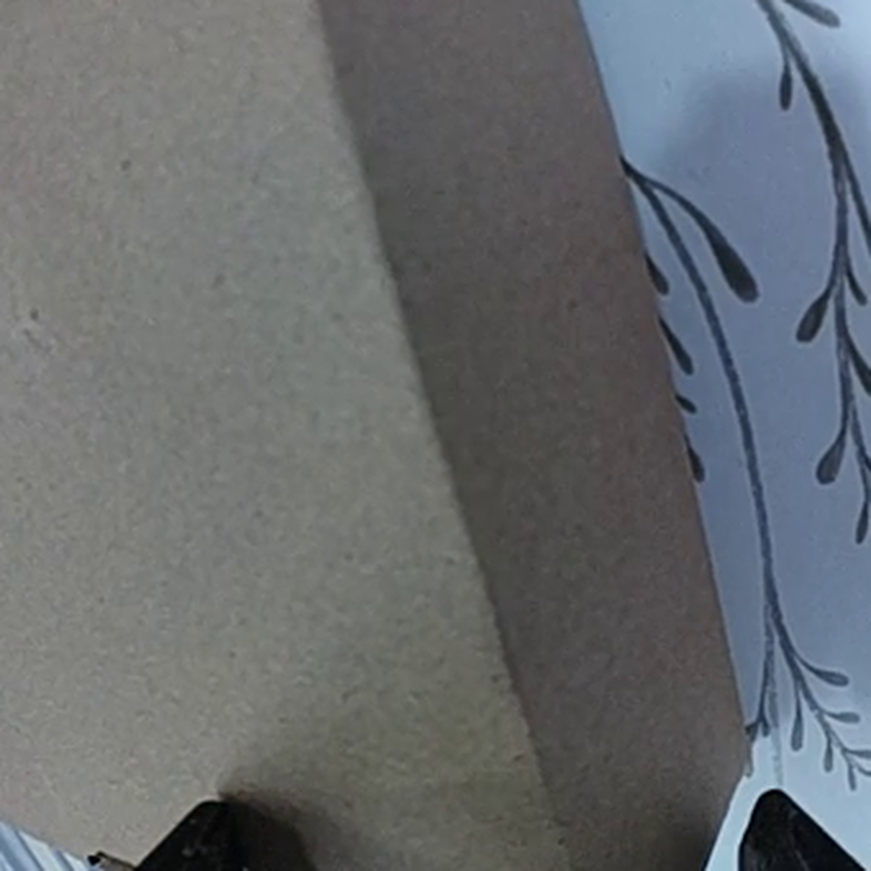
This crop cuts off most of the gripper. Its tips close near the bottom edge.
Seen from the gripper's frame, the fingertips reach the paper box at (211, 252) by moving 22 mm to the left, 70 mm up and 2 mm forward.
